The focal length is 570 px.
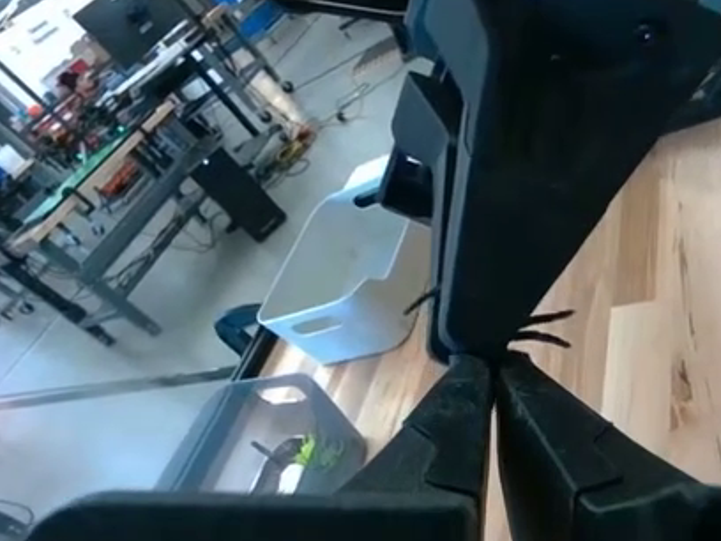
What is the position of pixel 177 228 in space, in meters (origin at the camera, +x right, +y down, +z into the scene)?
(-1.199, -0.274, 4.034)

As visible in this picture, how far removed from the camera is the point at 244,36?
524.1 centimetres

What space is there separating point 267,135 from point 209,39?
80.9 centimetres

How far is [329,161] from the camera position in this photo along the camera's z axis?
4010 millimetres

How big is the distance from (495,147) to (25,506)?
3642 mm

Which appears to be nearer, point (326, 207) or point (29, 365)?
point (326, 207)

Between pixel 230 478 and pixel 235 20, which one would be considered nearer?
pixel 230 478

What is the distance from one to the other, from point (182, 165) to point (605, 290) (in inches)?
141.06

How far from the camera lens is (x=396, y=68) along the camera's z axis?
14.863ft

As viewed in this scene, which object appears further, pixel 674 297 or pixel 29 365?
pixel 29 365

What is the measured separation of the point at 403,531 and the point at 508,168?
0.273ft

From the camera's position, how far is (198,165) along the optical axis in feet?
11.519

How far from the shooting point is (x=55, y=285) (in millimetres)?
4094

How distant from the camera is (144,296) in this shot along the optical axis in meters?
4.316

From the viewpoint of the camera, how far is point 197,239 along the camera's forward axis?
14.744ft

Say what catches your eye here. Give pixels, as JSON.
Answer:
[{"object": "tiny black spider", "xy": [539, 335]}]

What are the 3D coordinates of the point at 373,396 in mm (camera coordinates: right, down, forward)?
(13, 114, 516)

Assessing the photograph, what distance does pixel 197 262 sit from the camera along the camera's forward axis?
4.190 meters
